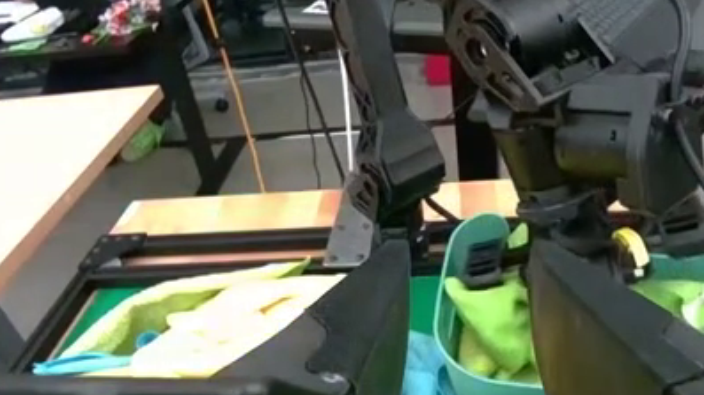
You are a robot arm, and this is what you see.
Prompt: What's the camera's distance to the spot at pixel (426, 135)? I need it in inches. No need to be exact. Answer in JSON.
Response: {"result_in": 22}

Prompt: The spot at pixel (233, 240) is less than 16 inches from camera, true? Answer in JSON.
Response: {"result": false}

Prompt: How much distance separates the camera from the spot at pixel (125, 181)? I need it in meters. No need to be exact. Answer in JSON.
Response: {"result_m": 2.57}

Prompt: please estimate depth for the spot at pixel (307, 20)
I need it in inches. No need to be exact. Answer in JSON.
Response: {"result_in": 38}

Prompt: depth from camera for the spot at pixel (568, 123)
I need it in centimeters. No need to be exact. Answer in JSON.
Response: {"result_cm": 33}

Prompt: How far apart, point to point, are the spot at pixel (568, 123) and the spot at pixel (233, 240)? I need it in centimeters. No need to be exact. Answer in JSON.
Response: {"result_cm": 47}

